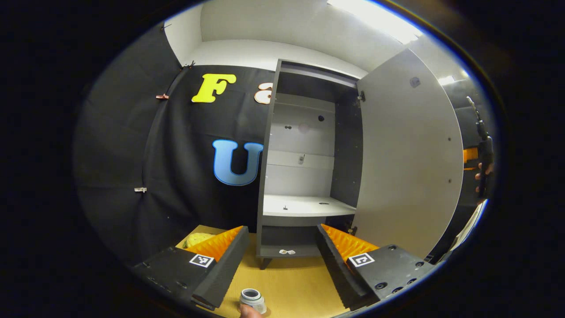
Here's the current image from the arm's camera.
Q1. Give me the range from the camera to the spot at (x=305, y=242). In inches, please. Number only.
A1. 20.1

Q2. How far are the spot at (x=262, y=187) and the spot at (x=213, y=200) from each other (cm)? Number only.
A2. 54.4

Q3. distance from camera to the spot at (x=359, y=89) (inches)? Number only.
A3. 18.7

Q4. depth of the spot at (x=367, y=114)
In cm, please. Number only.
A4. 43.5

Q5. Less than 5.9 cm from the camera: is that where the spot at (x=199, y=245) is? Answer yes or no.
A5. no

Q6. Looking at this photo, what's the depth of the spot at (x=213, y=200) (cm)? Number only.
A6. 75.6

